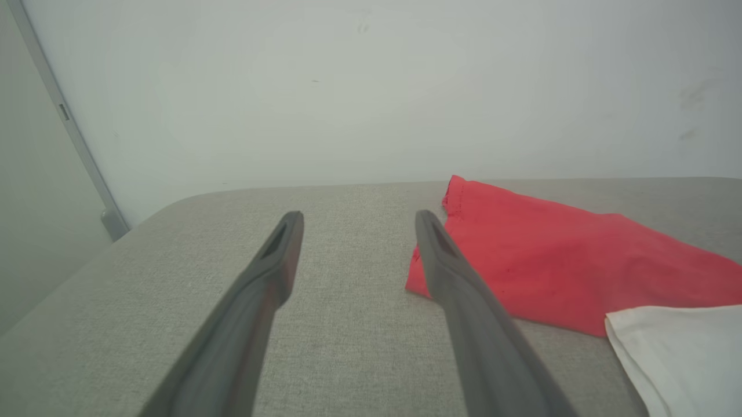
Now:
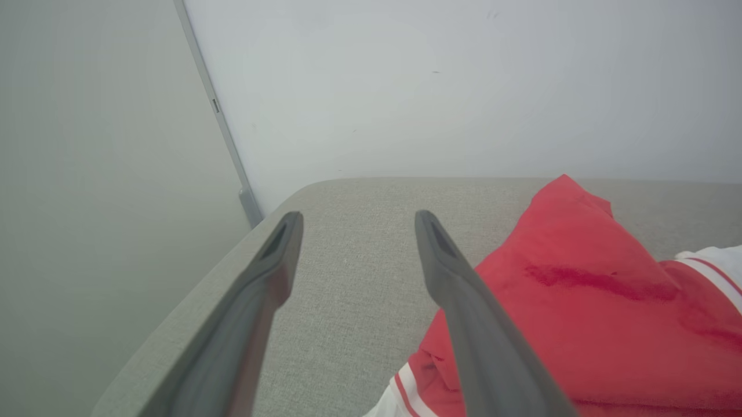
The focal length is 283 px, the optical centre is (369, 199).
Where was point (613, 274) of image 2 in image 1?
hidden
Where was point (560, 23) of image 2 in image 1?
[423, 40]
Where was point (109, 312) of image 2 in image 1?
out of view
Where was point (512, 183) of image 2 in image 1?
[384, 188]
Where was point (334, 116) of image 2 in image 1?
[211, 123]
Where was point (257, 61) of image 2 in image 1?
[114, 61]
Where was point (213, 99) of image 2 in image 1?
[61, 104]
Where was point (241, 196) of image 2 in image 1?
[104, 218]
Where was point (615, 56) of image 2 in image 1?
[472, 72]
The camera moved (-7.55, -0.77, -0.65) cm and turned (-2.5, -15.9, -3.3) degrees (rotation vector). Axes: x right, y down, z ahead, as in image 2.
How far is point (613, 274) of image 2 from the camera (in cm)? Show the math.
Match in image 1: hidden, so can't triangulate
Estimated depth ≈ 22.2 cm
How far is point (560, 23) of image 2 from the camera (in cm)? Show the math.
Match in image 1: (423, 40)
Lens distortion: too large to triangulate
Estimated depth ≈ 50.0 cm
